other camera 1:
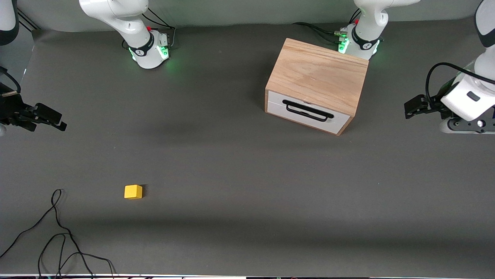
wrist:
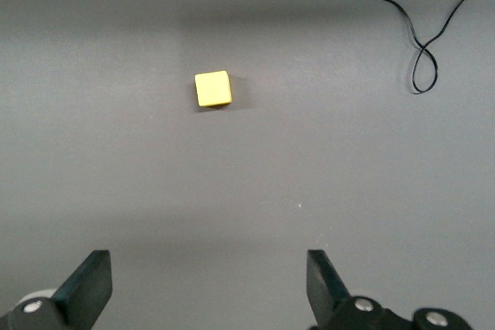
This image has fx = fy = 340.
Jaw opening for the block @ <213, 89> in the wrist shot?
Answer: About 2.2 inches.
